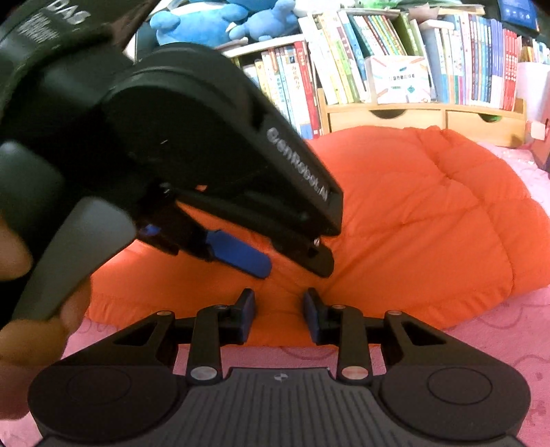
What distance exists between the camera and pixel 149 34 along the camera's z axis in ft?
1.21

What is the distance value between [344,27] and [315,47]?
7.9cm

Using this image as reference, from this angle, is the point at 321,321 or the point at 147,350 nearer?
the point at 147,350

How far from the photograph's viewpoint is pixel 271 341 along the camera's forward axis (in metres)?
0.14

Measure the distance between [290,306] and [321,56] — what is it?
1.615ft

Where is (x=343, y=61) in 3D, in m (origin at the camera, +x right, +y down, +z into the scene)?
(0.124, -0.349, 0.419)

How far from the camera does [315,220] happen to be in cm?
9.2

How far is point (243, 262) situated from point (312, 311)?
5.6cm

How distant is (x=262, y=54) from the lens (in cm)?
40.5

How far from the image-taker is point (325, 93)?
0.46 meters

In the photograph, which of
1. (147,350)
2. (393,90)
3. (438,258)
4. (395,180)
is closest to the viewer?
(147,350)

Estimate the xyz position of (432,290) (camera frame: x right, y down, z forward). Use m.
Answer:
(0.085, 0.030, 0.125)

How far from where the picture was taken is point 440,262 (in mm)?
129

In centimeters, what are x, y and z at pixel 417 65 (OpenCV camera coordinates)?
(24.9, -31.4, 34.6)

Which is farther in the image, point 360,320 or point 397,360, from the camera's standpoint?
point 360,320

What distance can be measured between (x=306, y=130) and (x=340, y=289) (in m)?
0.41

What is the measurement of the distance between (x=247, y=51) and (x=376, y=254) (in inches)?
17.75

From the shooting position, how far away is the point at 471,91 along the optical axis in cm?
36.7

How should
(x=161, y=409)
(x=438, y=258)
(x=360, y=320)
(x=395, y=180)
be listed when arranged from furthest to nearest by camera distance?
(x=395, y=180) → (x=438, y=258) → (x=360, y=320) → (x=161, y=409)

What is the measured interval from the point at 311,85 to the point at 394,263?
389 mm

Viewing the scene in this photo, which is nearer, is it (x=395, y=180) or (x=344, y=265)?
(x=344, y=265)

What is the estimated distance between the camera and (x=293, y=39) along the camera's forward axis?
364 mm

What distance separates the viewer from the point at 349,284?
0.14 meters
